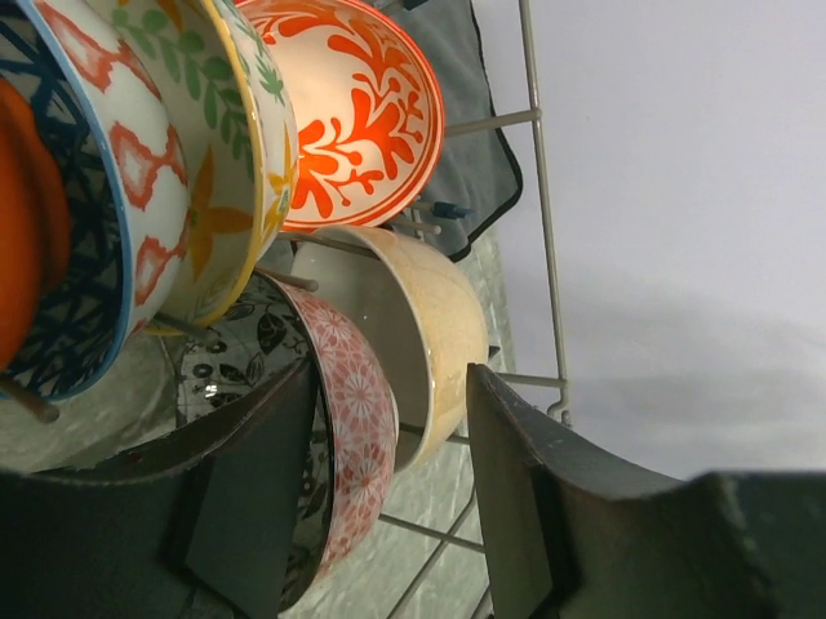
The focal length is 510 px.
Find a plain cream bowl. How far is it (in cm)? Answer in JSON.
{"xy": [411, 302], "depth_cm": 18.8}
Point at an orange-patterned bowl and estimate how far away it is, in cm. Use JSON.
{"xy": [363, 87], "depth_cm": 23.0}
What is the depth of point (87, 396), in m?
0.228
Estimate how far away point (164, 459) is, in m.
0.076
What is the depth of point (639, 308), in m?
0.552
